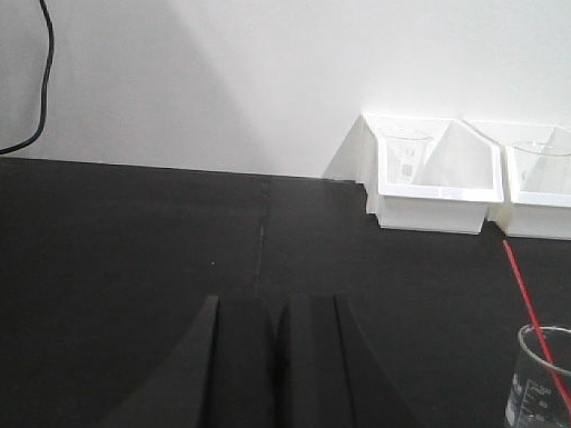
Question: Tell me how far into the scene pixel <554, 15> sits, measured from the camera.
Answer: 82.8 cm

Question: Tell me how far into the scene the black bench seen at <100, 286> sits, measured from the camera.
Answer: 53.9 cm

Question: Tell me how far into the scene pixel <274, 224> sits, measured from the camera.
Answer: 71.5 cm

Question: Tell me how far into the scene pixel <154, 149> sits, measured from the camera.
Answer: 90.6 cm

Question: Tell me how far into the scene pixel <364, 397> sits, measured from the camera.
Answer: 8.5 cm

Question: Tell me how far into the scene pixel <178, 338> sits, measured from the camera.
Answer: 46.7 cm

